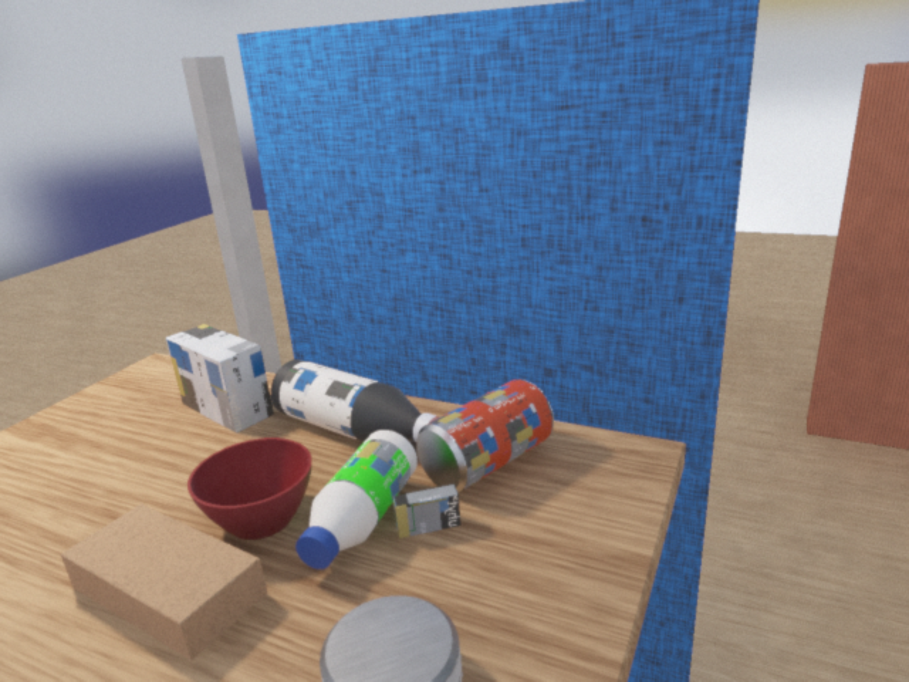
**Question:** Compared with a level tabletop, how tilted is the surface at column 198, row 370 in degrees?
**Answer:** 90°

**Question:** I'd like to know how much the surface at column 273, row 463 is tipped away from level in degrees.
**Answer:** 66°

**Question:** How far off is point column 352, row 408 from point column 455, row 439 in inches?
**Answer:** 5.3 in

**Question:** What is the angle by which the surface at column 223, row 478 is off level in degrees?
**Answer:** 66°

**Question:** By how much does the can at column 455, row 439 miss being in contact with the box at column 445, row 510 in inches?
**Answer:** 0.5 in

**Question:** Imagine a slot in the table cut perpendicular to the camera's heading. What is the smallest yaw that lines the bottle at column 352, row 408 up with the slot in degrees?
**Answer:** 35°

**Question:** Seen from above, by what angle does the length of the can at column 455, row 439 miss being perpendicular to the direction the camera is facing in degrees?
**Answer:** 42°

